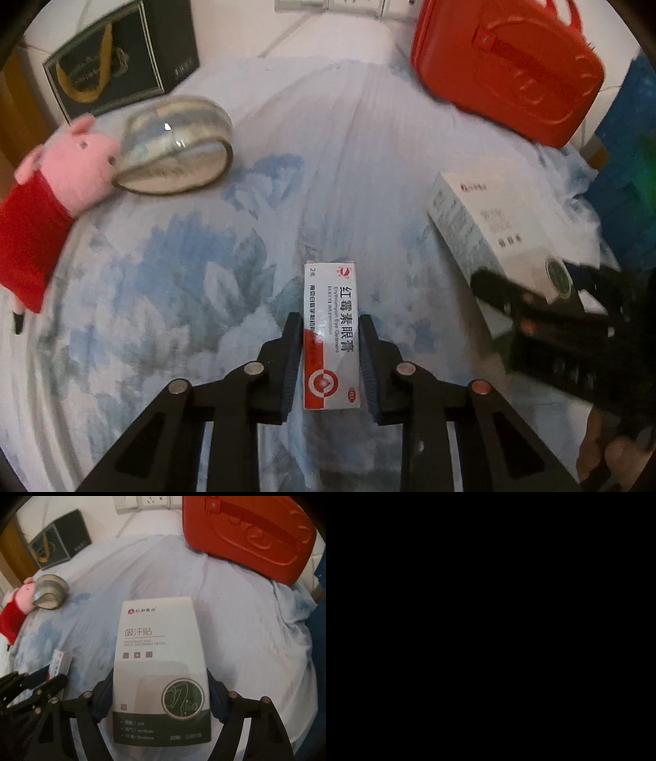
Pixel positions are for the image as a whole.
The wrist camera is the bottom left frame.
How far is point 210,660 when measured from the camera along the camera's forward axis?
12.5cm

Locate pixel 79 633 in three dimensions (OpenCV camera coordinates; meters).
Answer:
(-0.118, -0.001, 0.153)

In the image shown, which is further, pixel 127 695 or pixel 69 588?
pixel 69 588

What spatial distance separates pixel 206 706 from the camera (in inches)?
2.86

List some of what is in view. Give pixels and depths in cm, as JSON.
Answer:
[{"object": "larger white-and-green patch box", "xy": [160, 669], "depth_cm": 8.9}]

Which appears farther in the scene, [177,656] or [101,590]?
[101,590]

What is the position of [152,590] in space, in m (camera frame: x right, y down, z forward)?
(-0.011, -0.064, 0.176)

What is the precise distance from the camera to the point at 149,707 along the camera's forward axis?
0.247 feet

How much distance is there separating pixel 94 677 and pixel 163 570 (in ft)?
0.64

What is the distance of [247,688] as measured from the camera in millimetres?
105

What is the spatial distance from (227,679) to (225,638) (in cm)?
4.9

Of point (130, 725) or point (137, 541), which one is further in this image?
point (137, 541)

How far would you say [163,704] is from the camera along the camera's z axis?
76 millimetres

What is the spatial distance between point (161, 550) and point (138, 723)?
298 millimetres

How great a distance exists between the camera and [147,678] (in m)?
0.09

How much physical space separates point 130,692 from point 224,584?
0.652 feet

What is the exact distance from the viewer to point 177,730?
0.07 meters

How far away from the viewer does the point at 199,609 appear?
0.15m
